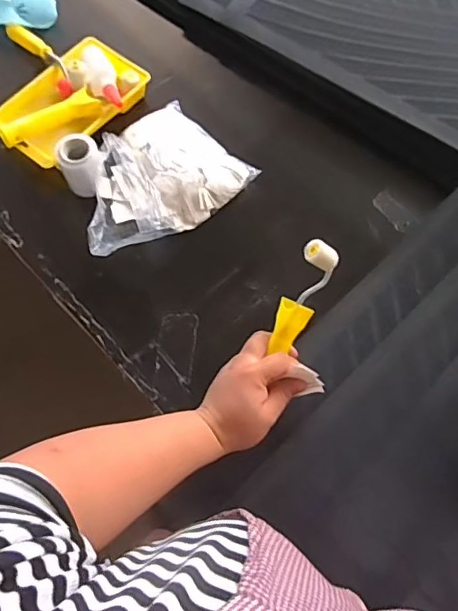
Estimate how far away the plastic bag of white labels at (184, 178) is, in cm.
64.7
